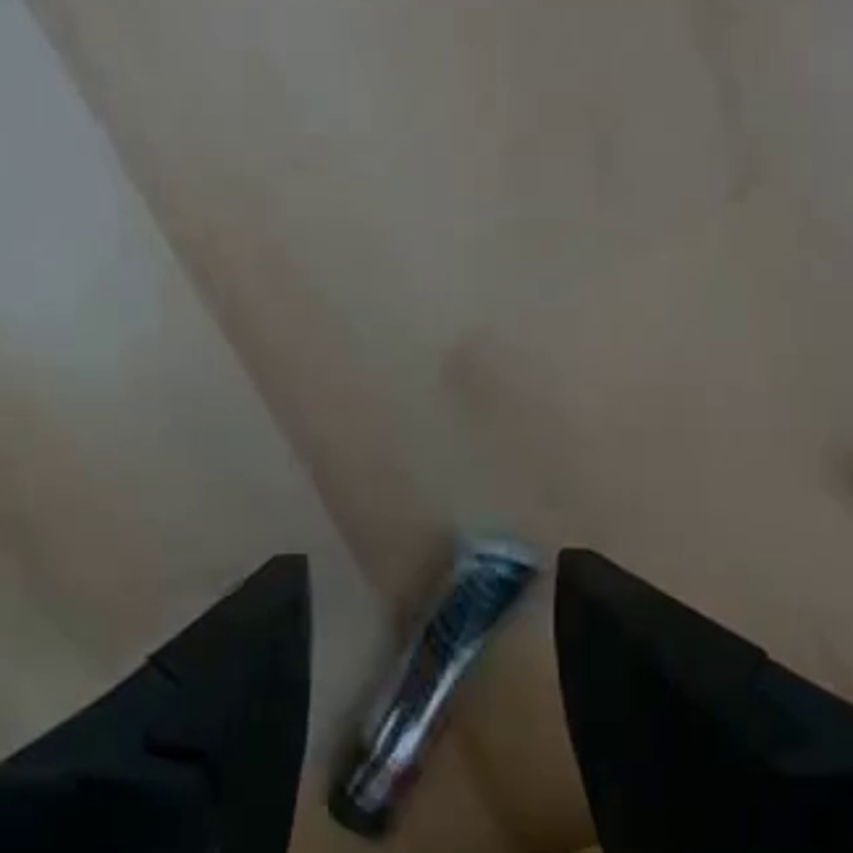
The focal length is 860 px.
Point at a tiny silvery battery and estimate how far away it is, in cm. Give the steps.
Pixel: (494, 565)
Endpoints: (344, 822), (506, 541)
Apparent span = √((506 − 344)² + (822 − 541)²) = 324 px
Real span ≈ 4.7 cm
Depth = focal length × real span / apparent span = 860 × 4.7 / 324 = 12.5 cm
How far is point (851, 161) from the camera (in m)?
0.110
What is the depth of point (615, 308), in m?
0.111
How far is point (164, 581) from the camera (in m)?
0.114
